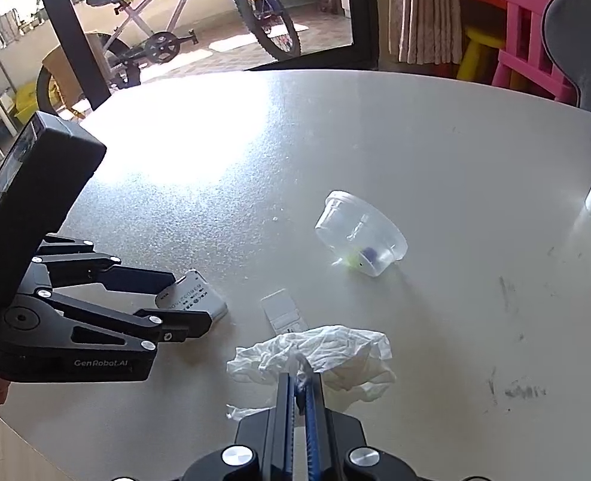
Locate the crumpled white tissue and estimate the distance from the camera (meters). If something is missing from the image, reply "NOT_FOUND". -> (319, 356), 0.13 meters
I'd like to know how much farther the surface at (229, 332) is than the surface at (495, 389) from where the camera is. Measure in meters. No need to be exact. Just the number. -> 0.05
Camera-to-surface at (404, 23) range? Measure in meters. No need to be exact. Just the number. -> 1.15
